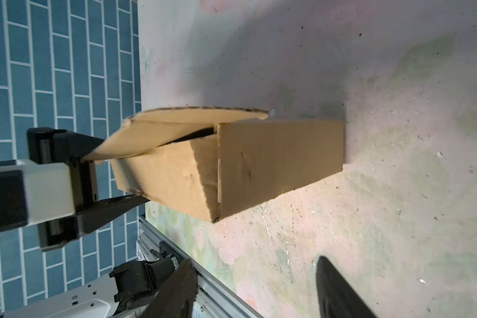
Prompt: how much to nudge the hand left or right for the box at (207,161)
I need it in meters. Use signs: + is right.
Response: -0.023

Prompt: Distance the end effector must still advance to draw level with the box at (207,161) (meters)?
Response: 0.036

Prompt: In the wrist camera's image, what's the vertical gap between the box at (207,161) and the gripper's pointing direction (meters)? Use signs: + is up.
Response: 0.032

